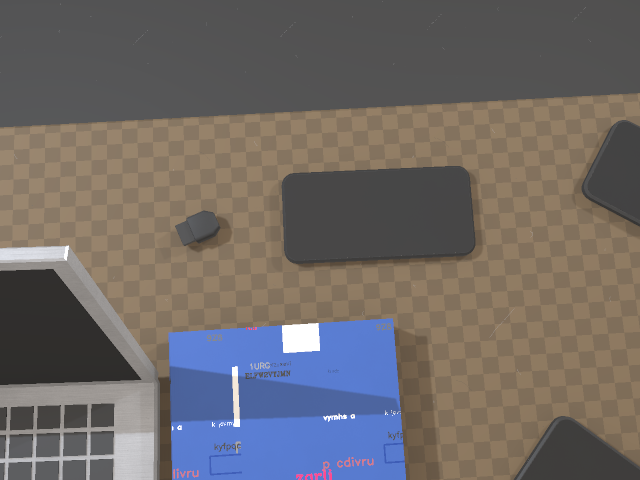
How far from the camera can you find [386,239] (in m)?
0.518

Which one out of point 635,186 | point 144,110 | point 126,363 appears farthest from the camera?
point 144,110

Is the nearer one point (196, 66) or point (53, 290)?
point (53, 290)

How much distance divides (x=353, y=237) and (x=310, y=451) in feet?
0.514

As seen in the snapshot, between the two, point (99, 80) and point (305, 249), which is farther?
point (99, 80)

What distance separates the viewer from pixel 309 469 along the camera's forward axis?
1.543 feet

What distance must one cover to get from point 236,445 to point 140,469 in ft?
0.239

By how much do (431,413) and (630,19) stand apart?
126.0 centimetres

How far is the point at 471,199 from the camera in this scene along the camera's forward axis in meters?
0.525

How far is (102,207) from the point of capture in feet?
1.739

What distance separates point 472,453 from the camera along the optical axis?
0.499 metres

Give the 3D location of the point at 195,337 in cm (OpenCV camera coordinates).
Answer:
(-8.7, 6.8, 48.6)

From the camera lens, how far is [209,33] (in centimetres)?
144.7

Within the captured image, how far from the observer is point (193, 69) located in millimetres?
1433

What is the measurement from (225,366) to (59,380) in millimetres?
116

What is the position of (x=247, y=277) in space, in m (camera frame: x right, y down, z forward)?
(-0.055, 0.028, 0.521)

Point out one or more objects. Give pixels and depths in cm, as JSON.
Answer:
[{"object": "phone", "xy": [377, 214], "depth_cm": 52.2}]

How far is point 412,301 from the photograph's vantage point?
519 mm
